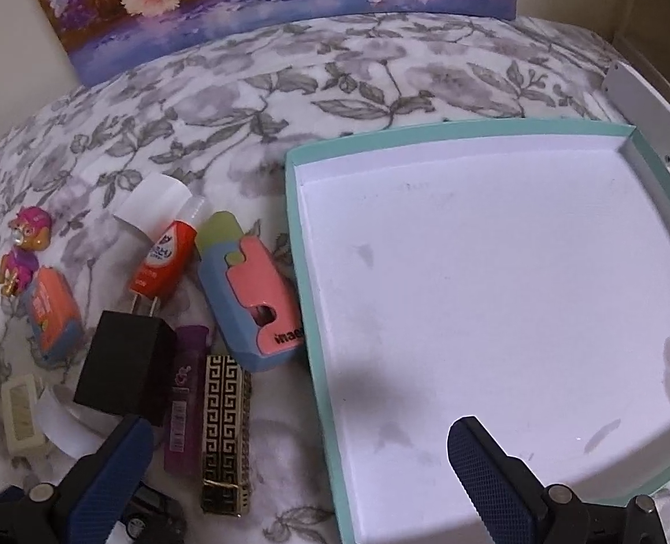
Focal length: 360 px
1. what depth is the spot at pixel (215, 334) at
18.3 centimeters
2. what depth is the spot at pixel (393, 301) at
18.0 centimeters
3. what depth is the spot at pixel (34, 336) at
18.1 centimeters
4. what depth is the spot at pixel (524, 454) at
13.8 centimeters
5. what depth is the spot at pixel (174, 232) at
19.6 centimeters
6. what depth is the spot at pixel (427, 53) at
28.5 centimeters
